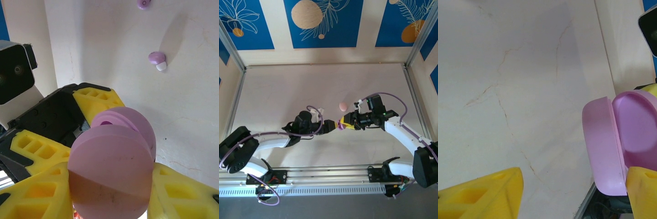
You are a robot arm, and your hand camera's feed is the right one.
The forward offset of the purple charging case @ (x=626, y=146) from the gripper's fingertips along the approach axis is 2cm.
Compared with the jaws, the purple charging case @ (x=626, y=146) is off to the right.
